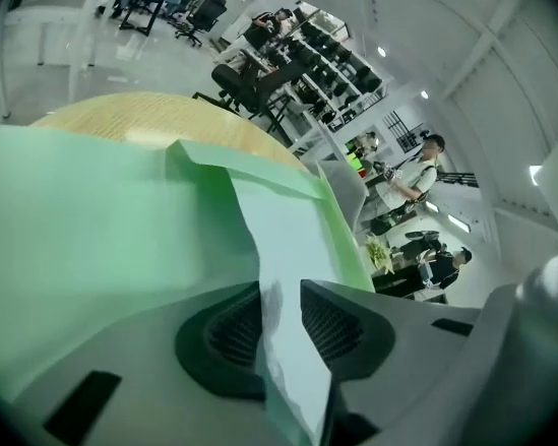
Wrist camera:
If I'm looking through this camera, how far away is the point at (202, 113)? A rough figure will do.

Roughly 16 centimetres.

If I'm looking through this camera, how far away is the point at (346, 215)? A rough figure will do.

Roughly 78 centimetres.

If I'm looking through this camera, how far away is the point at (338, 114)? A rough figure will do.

Roughly 190 centimetres.

